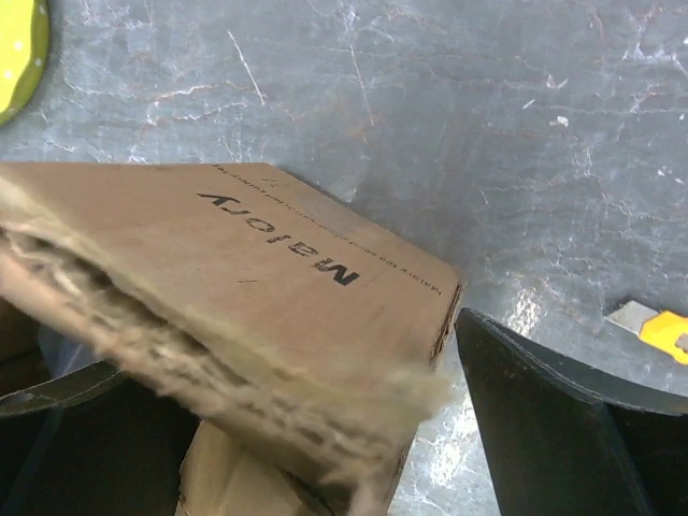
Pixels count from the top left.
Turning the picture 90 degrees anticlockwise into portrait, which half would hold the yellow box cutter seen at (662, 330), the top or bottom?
Top
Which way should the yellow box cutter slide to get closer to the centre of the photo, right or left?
Left
